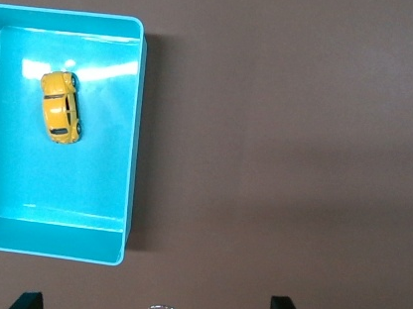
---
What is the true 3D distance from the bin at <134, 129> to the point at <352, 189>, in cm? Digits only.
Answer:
34.4
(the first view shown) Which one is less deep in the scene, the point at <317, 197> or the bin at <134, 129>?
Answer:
bin at <134, 129>
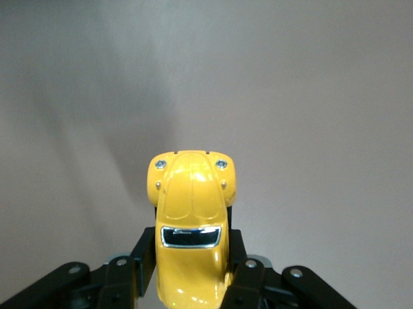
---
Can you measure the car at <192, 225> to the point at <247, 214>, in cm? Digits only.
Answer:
15.1
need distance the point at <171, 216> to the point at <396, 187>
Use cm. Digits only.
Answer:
29.4
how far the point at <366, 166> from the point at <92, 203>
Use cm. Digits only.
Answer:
29.5
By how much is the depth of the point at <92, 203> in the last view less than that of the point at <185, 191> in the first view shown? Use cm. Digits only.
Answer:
36.1
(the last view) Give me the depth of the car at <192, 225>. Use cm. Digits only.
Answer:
12.3
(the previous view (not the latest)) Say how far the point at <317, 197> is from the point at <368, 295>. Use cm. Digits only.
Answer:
18.6
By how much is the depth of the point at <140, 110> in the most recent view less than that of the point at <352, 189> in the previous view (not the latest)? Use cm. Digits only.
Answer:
36.9
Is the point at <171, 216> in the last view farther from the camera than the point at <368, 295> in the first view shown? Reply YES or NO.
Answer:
NO.
